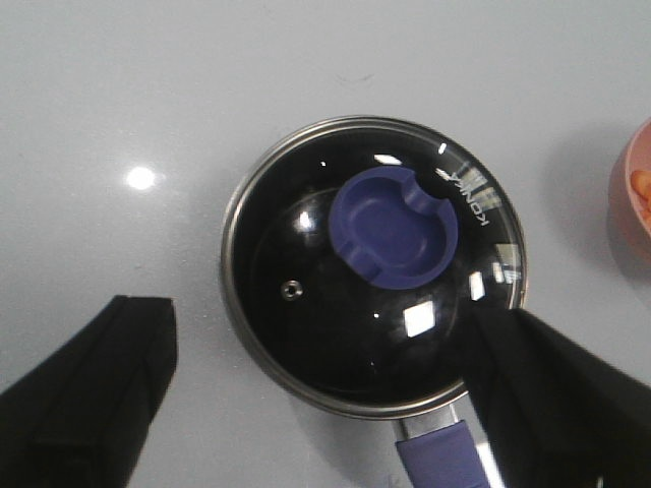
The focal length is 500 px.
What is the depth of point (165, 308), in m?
0.10
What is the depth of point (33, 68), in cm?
40.3
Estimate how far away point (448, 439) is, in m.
0.26
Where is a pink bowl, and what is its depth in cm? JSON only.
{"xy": [627, 203], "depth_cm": 33.8}
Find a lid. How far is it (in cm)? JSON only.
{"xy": [369, 228], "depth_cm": 23.7}
